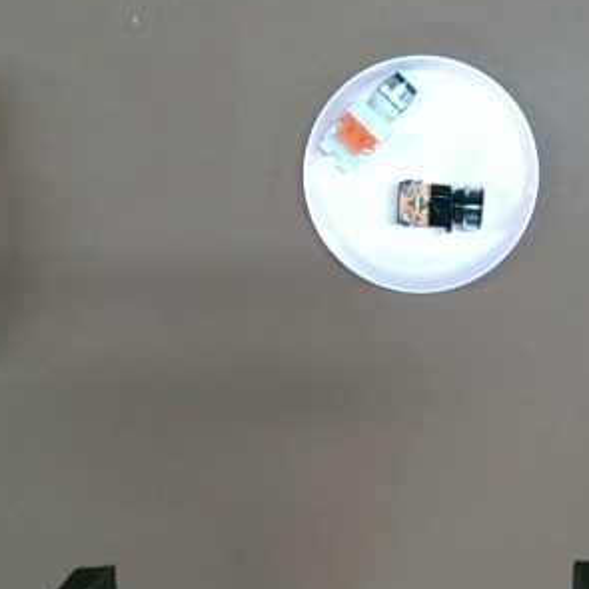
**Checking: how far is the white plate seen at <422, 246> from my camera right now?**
Depth: 63.0 cm.

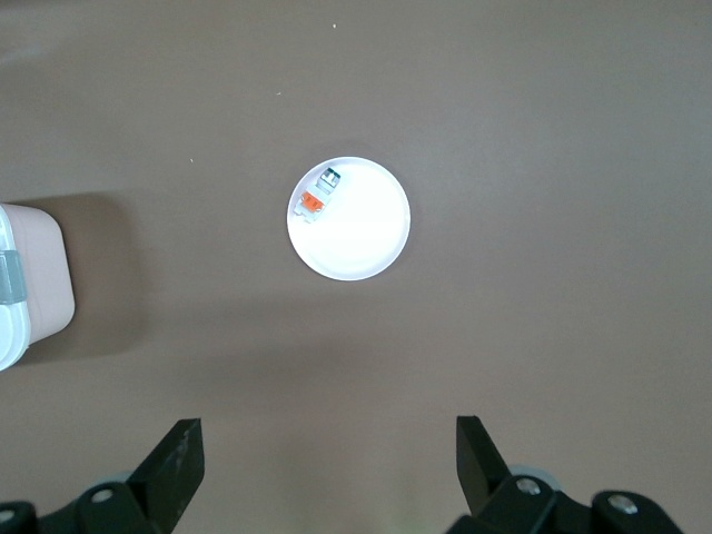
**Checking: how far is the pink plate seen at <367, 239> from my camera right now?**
Depth: 66.2 cm.

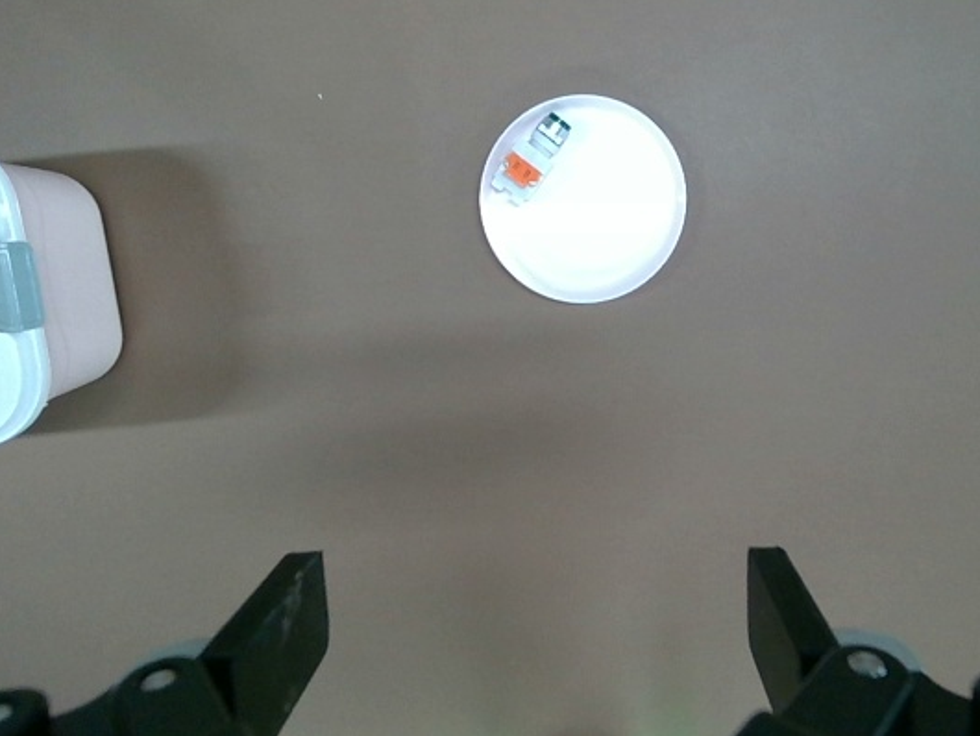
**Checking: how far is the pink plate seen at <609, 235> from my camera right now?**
Depth: 65.6 cm.

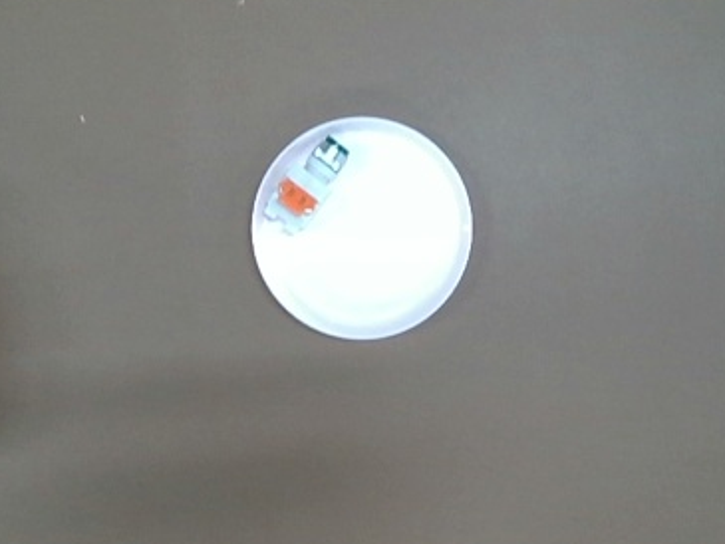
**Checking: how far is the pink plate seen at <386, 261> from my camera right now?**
Depth: 66.0 cm.

